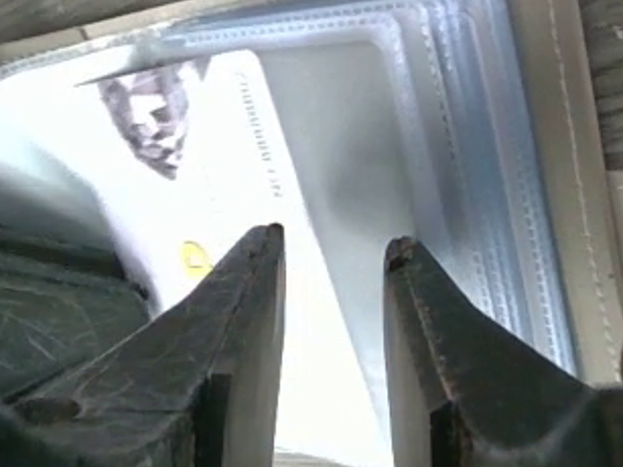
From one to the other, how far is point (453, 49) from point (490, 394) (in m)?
0.067

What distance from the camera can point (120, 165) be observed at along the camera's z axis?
178 mm

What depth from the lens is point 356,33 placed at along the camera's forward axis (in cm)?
13.7

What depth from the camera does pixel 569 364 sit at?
150 millimetres

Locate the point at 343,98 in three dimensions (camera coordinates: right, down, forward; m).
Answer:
(0.006, -0.022, 0.143)

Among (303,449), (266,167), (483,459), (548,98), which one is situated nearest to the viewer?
(483,459)

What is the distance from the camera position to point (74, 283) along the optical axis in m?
0.184

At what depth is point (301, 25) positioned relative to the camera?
5.59 inches

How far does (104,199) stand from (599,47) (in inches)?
4.10

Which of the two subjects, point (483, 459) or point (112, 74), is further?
point (112, 74)

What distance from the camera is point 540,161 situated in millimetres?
136

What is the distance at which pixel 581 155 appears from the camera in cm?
13.6

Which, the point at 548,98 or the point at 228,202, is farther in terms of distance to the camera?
the point at 228,202

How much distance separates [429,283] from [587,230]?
0.036 metres

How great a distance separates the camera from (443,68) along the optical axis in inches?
5.27

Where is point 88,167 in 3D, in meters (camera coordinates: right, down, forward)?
(-0.046, -0.014, 0.183)

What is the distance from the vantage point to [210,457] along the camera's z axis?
75mm

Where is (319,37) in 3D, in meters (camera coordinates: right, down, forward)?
(0.001, -0.032, 0.140)

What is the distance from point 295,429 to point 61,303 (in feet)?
0.179

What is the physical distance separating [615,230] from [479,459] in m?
0.102

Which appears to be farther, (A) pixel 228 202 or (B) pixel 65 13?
(B) pixel 65 13

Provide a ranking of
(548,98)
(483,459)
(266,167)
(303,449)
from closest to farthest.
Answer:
(483,459), (548,98), (266,167), (303,449)
